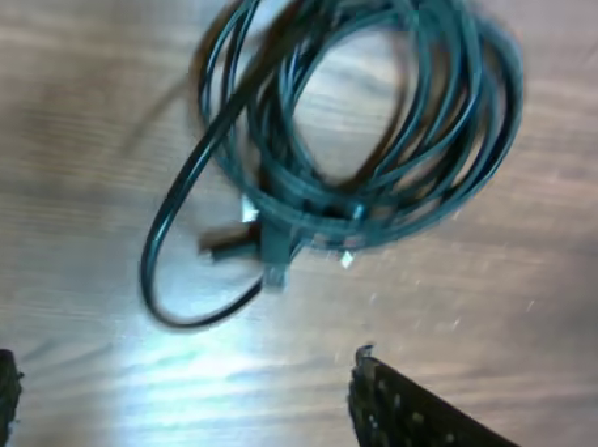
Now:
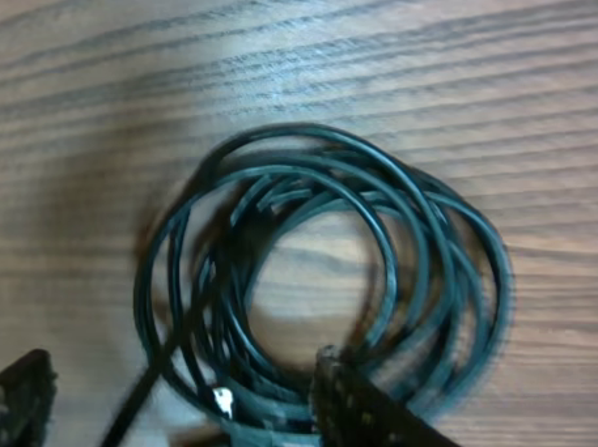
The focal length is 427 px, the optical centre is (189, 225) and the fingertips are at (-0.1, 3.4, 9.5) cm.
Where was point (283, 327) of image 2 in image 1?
[318, 139]
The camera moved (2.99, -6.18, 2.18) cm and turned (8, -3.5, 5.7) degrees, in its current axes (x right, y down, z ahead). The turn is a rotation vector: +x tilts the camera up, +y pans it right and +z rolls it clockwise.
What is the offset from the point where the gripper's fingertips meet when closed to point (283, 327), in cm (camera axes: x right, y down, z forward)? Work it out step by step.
In image 1: (318, 139)
Lens distortion: small
With the camera's turn undone = (318, 139) rotated by (-8, 3.5, -5.7) degrees = (338, 185)
Parallax in y = 185 - 327 = -142 px
Pixels from centre = 185 - 225 = -40 px
Depth = (focal length · move down - pixels from centre · move ahead) / parallax = (427 · (-6.18) - (-40) · 2.18) / (-142) = (-2638.86 - (-87.2)) / (-142) = -2551.66 / (-142) = 18.0 cm
Right of the camera = (x - centre x) · depth / focal length = (283 - 189) · 18.0 / 427 = 4.0 cm
Down from the camera = (y - centre y) · depth / focal length = (327 - 225) · 18.0 / 427 = 4.3 cm
Offset = (right, down, depth) - fingertips = (4.0, 4.3, 18.0) - (-0.1, 3.4, 9.5) = (4.1, 0.9, 8.5) cm
Would closing now pinch that exact spot? no
